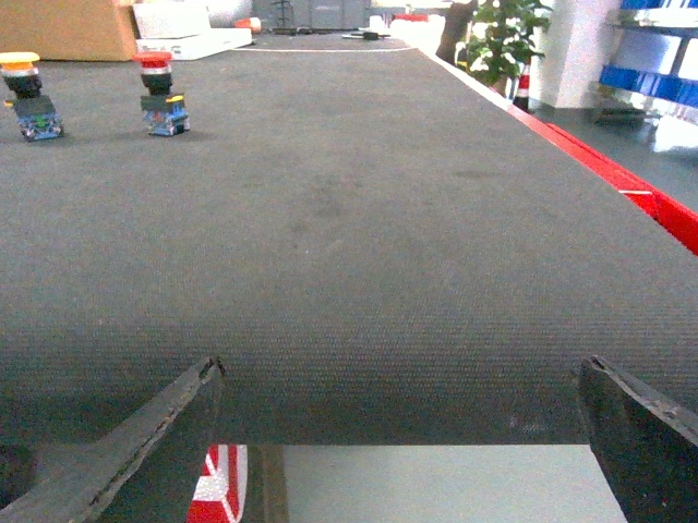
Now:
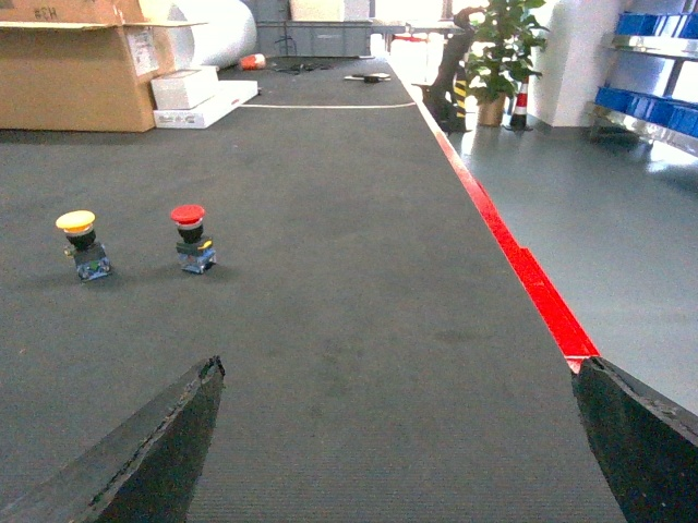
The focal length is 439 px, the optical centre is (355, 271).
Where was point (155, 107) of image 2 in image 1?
[138, 36]
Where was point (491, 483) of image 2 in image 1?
[538, 284]
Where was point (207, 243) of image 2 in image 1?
[177, 97]
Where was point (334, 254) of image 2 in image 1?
[328, 126]
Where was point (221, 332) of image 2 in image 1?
[188, 171]
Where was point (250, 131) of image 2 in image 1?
[240, 62]
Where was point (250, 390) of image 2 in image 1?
[217, 210]
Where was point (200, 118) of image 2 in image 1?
[187, 50]
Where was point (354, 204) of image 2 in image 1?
[353, 101]
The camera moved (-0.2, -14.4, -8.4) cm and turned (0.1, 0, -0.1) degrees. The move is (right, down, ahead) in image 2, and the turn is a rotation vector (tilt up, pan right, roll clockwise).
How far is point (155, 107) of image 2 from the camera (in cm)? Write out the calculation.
Same point in image 1: (138, 36)
Lens distortion: small
Corrected for the turn = (138, 36) rotated by (-0.1, 0, 0.1) degrees = (139, 37)
Parallax in y = 37 − 107 = -70 px
Pixels from centre = 37 − 271 = -234 px
Depth = (focal length × move down − pixels from centre × move ahead) / parallax = (439 × (-14.4) − (-234) × (-8.4)) / (-70) = (-6321.6 − 1965.6) / (-70) = -8287.2 / (-70) = 118.4 cm
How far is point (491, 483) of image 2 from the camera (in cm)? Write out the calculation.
Same point in image 1: (538, 284)
Lens distortion: small
Corrected for the turn = (538, 284) rotated by (-0.1, 0, 0.1) degrees = (538, 285)
Parallax in y = 285 − 483 = -198 px
Pixels from centre = 285 − 271 = 14 px
Depth = (focal length × move down − pixels from centre × move ahead) / parallax = (439 × (-14.4) − 14 × (-8.4)) / (-198) = (-6321.6 − (-117.6)) / (-198) = -6204 / (-198) = 31.3 cm
